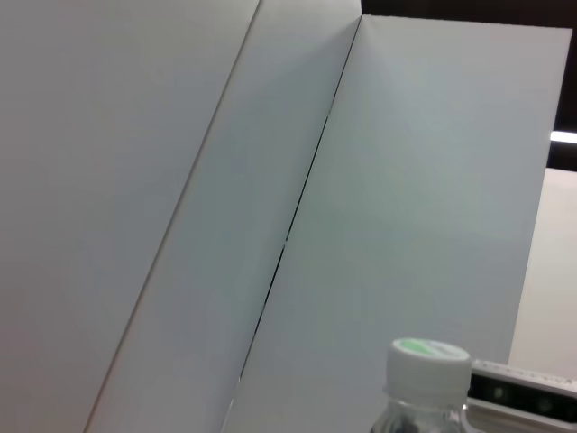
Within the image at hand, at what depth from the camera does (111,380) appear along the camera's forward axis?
557mm

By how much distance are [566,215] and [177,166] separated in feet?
8.97

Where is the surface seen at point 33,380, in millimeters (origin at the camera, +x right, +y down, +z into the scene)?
(-203, 132, 454)

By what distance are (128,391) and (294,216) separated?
0.49 m

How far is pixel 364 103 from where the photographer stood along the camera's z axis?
1064 mm

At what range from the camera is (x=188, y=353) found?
71.3 centimetres

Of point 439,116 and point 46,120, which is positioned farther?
point 439,116

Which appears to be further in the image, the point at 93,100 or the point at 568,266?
the point at 568,266

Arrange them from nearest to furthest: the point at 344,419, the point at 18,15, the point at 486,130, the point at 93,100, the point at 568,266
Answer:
the point at 18,15 < the point at 93,100 < the point at 344,419 < the point at 486,130 < the point at 568,266

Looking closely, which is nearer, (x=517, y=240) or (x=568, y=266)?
(x=517, y=240)

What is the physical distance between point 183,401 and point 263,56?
471mm

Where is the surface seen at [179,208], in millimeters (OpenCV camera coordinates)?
(-114, -11, 609)

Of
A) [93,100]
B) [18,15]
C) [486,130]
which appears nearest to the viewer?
[18,15]

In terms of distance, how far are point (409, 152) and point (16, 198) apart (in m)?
0.74

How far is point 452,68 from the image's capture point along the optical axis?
40.99 inches

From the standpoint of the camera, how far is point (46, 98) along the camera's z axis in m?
0.40

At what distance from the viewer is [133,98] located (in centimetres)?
49.2

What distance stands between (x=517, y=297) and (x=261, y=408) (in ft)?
1.44

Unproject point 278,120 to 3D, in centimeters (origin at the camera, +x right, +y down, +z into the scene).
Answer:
(-0.7, -14.9, 83.2)

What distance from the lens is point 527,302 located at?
8.848 ft

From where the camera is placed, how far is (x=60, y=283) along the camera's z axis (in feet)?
1.50

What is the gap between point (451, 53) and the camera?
105.4 centimetres

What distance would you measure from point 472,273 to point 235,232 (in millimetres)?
395
